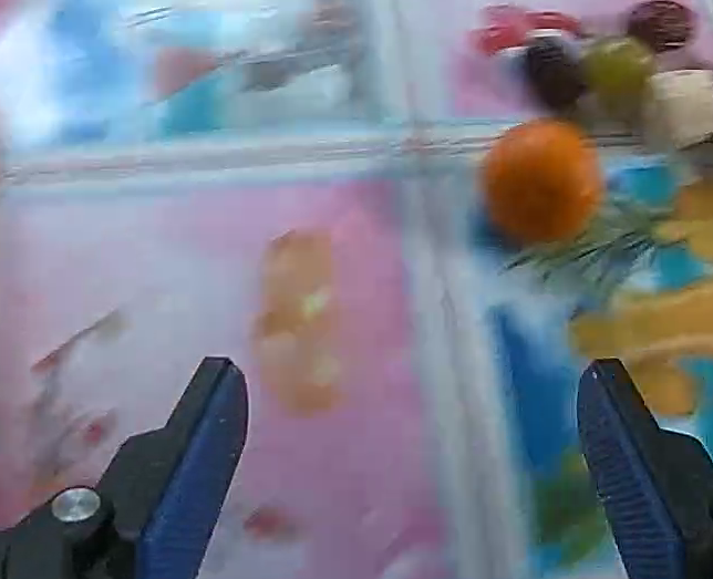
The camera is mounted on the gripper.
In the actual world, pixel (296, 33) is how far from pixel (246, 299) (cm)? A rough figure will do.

10 cm

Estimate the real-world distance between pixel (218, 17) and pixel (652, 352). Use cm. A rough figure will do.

18 cm

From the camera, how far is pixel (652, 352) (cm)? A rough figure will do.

18 cm

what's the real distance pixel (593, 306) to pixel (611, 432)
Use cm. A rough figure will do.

9 cm

